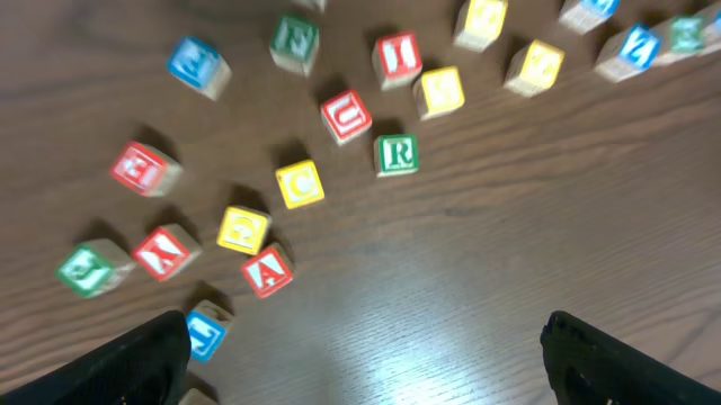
[request] From the camera's view, does the yellow block at (243, 226) add to the count of things on the gripper's right side? Return JSON.
[reply] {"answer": "no"}
[request] Suppose a light puff of air blows the green block at (397, 146) slightly toward the camera's right. Do the green block at (397, 146) and the yellow block at (243, 226) end up closer together or further apart? Return JSON.
[reply] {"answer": "further apart"}
